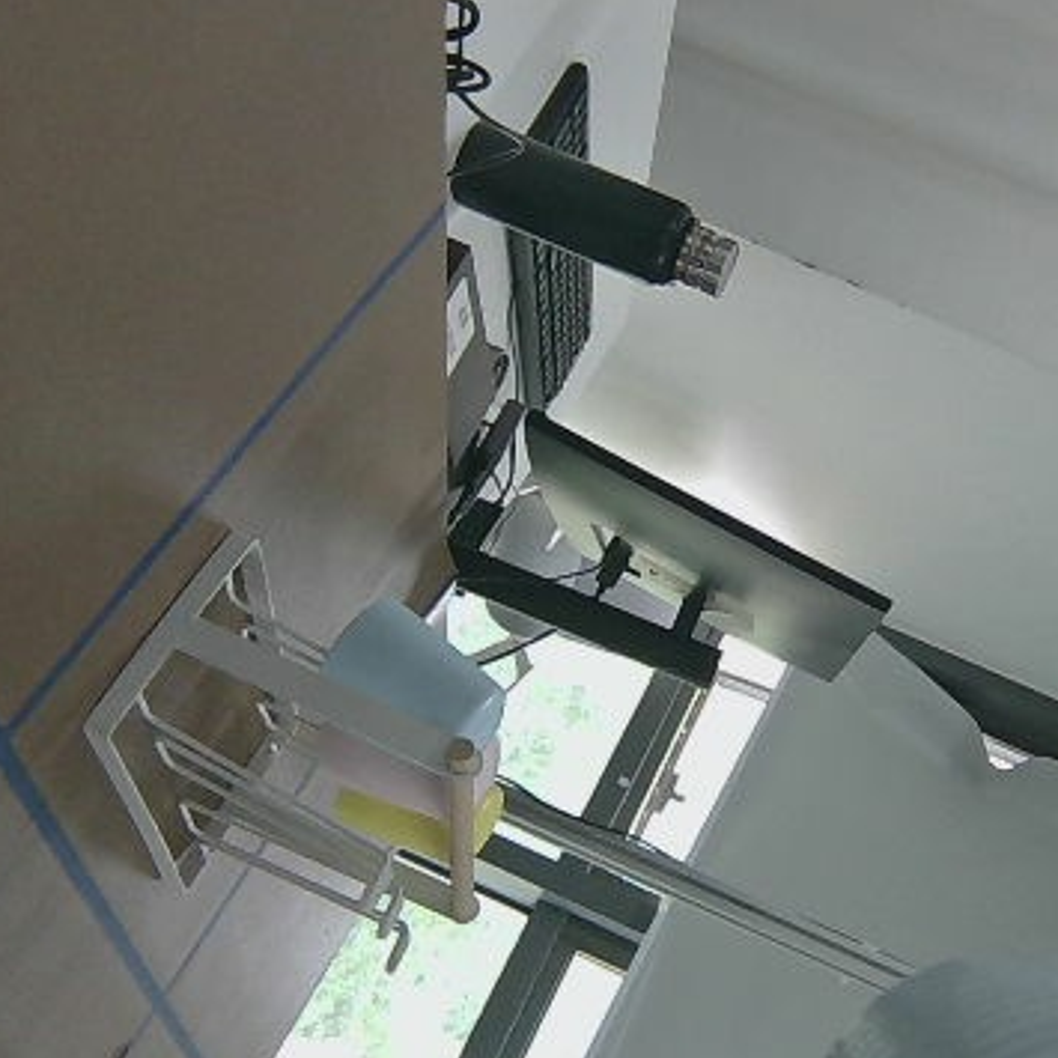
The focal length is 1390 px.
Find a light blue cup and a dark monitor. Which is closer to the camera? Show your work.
Light blue cup: at (388, 657), depth ≈ 71.9 cm
Dark monitor: at (707, 561), depth ≈ 115.7 cm
Depths: 71.9 < 115.7
Closer to the camera: light blue cup
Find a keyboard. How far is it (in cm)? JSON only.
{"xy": [549, 278], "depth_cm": 137.3}
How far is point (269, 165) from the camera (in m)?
0.61
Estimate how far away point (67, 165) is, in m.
0.48
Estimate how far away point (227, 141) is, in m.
0.57
